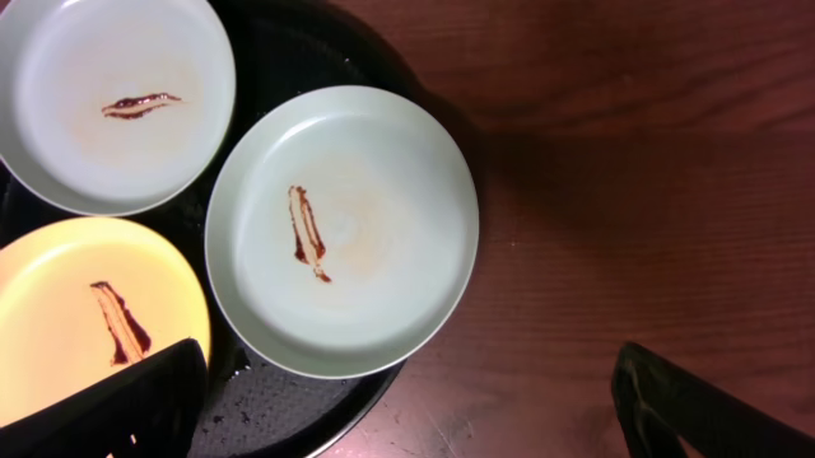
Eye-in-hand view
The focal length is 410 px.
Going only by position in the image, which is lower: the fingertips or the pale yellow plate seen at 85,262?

the fingertips

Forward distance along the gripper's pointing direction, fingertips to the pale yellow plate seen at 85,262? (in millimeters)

182

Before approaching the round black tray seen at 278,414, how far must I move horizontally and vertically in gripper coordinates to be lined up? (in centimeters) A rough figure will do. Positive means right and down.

(-8, 16)

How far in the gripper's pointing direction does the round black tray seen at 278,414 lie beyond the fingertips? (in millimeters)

125

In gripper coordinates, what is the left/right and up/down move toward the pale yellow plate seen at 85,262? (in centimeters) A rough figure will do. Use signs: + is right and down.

(-23, 7)

